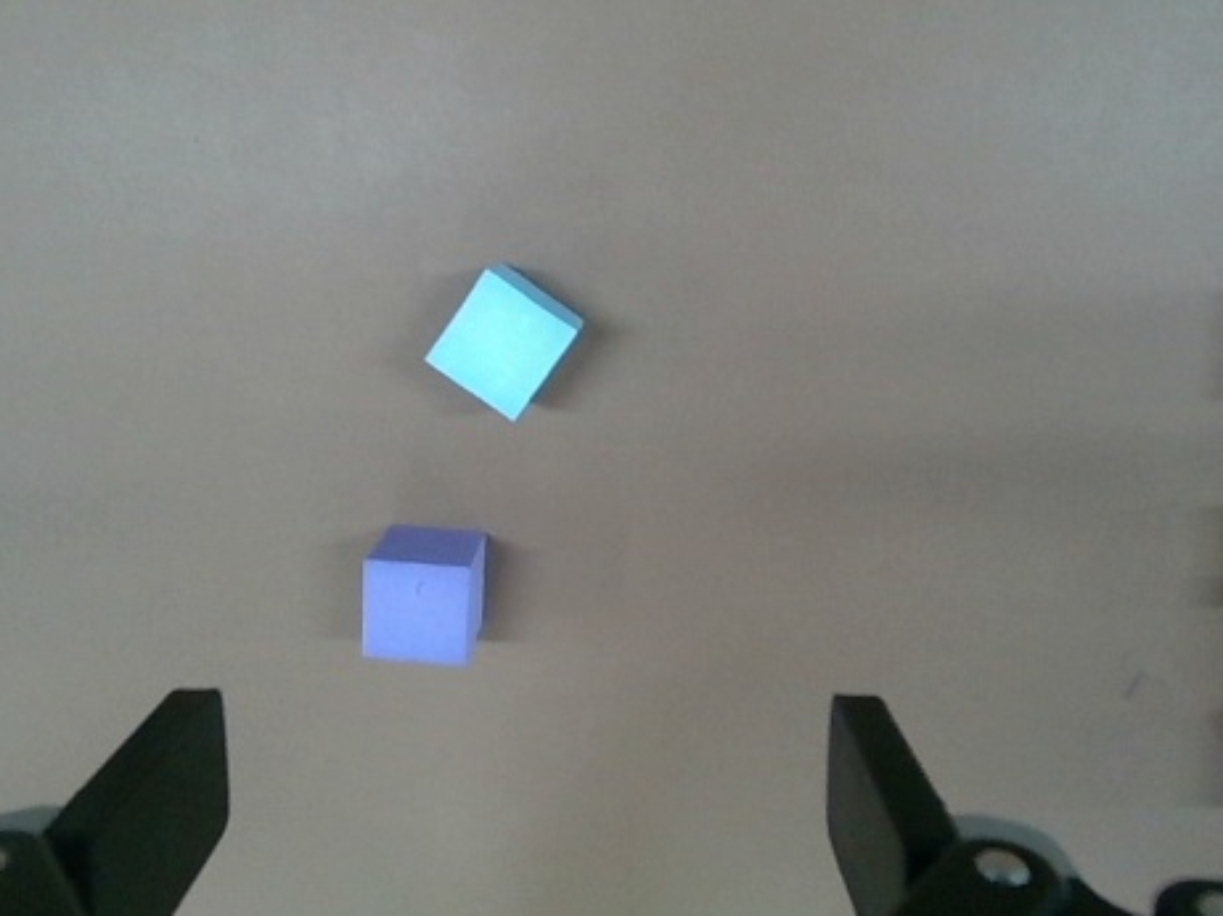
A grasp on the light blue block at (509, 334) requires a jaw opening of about 2.3 in.
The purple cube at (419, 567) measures 2.6 in across.
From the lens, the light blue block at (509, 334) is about 21.6 in away.
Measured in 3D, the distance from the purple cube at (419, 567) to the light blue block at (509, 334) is 5.6 in.
